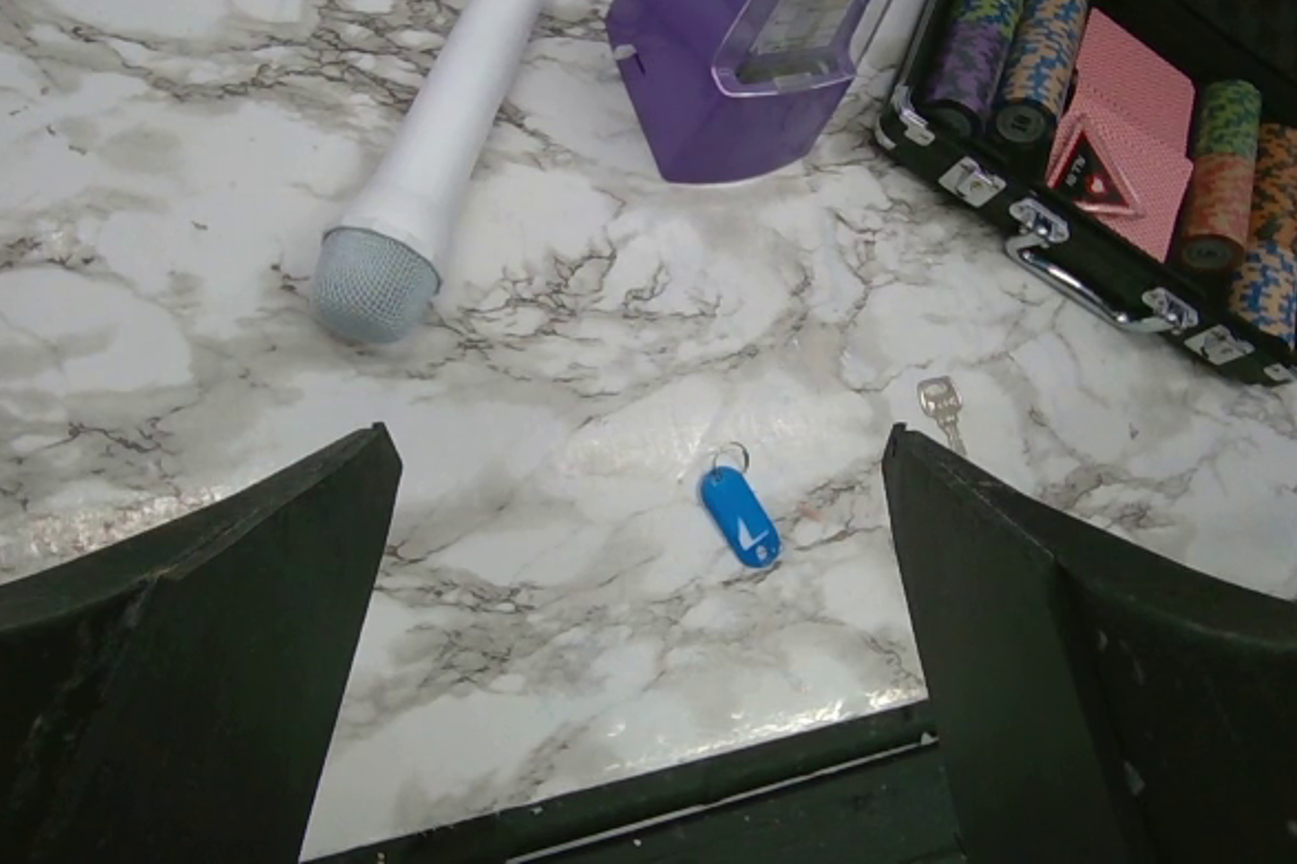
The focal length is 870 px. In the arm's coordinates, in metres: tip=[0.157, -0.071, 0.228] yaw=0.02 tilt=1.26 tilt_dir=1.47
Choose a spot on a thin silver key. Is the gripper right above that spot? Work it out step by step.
Thin silver key: at (942, 401)
Spot straight below the gripper: (468, 579)
Offset right in the picture ≈ 0.235 m
Offset up in the picture ≈ 0.097 m
Picture right, in the arm's axes = (cos(yaw), sin(yaw)) = (cos(0.02), sin(0.02)) = (1.000, 0.020)
Picture up, in the arm's axes = (-sin(yaw), cos(yaw)) = (-0.020, 1.000)
Move = offset right · picture right + offset up · picture up = 0.235 · (1.000, 0.020) + 0.097 · (-0.020, 1.000) = (0.233, 0.102) m
New position = tip + move = (0.157, -0.071) + (0.233, 0.102) = (0.390, 0.031) m
Distance to move = √(0.233² + 0.102²) = 0.254 m
Lined up (within 0.02 m)? 0.254 ≥ 0.02, so no
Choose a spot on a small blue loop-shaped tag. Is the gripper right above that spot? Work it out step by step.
Small blue loop-shaped tag: at (725, 493)
Spot straight below the gripper: (468, 579)
Offset right in the picture ≈ 0.109 m
Offset up in the picture ≈ 0.040 m
Picture right, in the arm's axes = (cos(yaw), sin(yaw)) = (cos(0.02), sin(0.02)) = (1.000, 0.020)
Picture up, in the arm's axes = (-sin(yaw), cos(yaw)) = (-0.020, 1.000)
Move = offset right · picture right + offset up · picture up = 0.109 · (1.000, 0.020) + 0.040 · (-0.020, 1.000) = (0.108, 0.042) m
New position = tip + move = (0.157, -0.071) + (0.108, 0.042) = (0.265, -0.029) m
Distance to move = √(0.108² + 0.042²) = 0.116 m
Lined up (within 0.02 m)? 0.116 ≥ 0.02, so no
